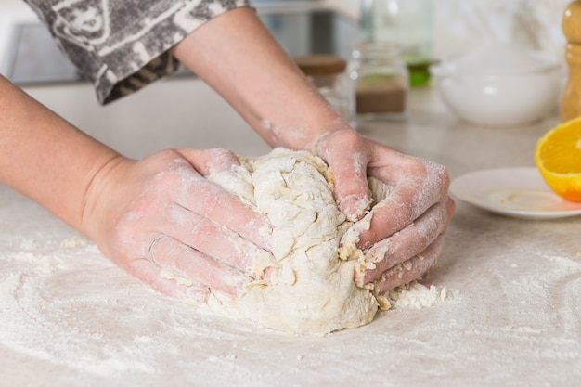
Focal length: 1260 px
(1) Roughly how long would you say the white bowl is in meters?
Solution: 0.15 metres.
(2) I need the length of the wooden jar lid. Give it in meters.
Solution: 0.06 metres.
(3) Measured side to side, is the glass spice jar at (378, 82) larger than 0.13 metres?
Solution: No.
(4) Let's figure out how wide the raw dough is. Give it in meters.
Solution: 0.15 metres.
